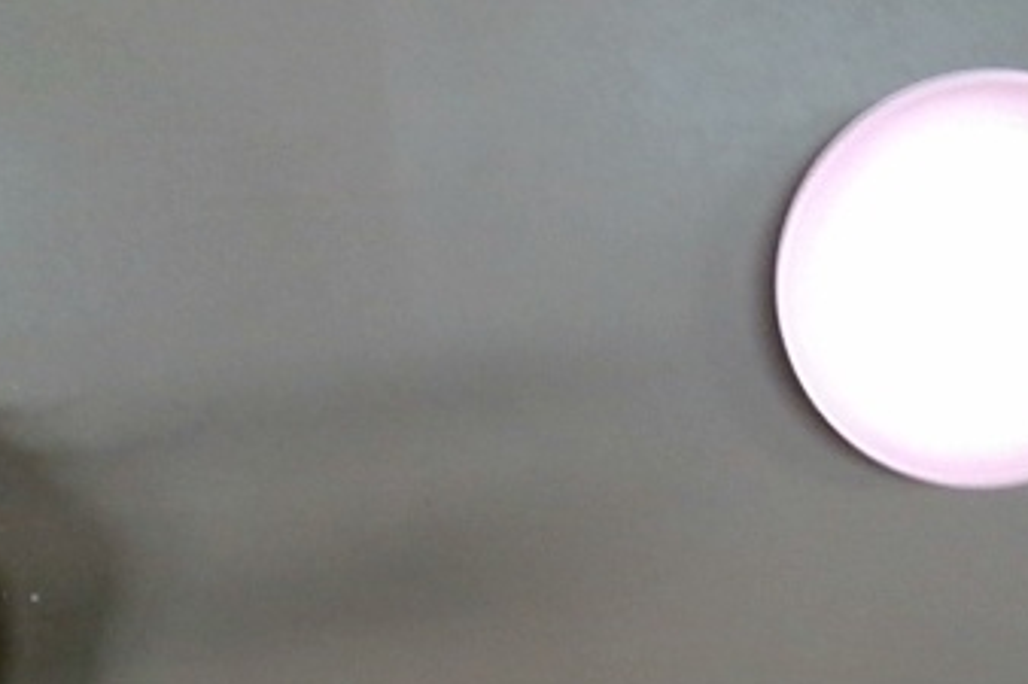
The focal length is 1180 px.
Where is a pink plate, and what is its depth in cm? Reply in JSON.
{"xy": [983, 247], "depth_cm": 56.8}
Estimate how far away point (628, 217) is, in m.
0.587
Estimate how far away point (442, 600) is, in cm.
62.3
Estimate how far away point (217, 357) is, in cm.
61.1
